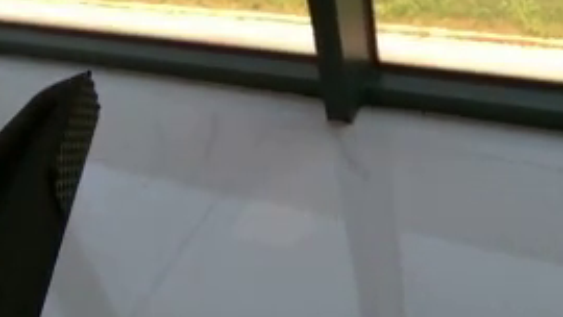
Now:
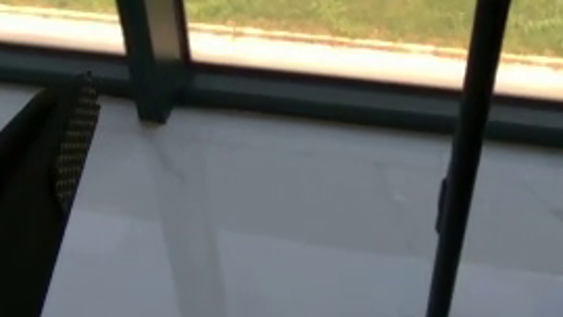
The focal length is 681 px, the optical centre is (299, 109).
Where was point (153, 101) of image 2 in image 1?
[340, 100]
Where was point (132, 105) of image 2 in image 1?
[321, 104]
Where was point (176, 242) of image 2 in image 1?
[358, 239]
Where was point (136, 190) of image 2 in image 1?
[321, 186]
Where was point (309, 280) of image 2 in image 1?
[493, 287]
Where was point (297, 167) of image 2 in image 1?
[483, 171]
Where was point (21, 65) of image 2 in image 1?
[218, 64]
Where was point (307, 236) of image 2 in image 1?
[492, 242]
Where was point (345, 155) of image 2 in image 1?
[535, 160]
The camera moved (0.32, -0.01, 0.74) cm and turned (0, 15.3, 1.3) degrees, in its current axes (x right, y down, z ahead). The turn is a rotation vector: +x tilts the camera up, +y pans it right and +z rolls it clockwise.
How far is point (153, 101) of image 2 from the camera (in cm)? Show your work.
In image 1: (340, 100)
Lens distortion: small
Without the rotation = (340, 100) rotated by (0, -15.3, -1.3) degrees = (156, 101)
Parallax in x = 156 − 153 = 3 px, too small to triangulate
Depth by eye ≈ 123.0 cm
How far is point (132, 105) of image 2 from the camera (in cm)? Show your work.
In image 1: (321, 104)
Lens distortion: small
Without the rotation = (321, 104) rotated by (0, -15.3, -1.3) degrees = (136, 105)
Parallax in x = 136 − 132 = 4 px, too small to triangulate
Depth by eye ≈ 127.9 cm
